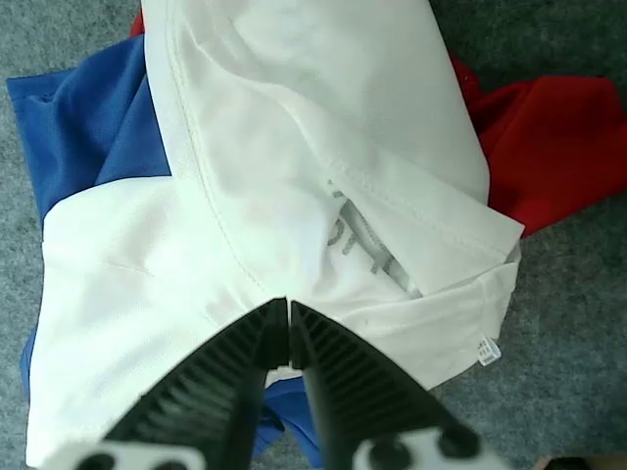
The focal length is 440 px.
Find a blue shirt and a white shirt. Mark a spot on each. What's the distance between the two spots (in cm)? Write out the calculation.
Blue shirt: at (93, 128), depth ≈ 20.1 cm
White shirt: at (295, 147), depth ≈ 18.2 cm
Gap in the image plane ≈ 9.3 cm
Depth gap = 20.1 − 18.2 = 1.9 cm
Distance = √(gap in the image plane² + depth gap²) = √(9.3² + 1.9²) = 9.5 cm
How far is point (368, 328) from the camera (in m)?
0.18
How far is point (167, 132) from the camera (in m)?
0.19
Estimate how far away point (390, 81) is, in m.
0.17
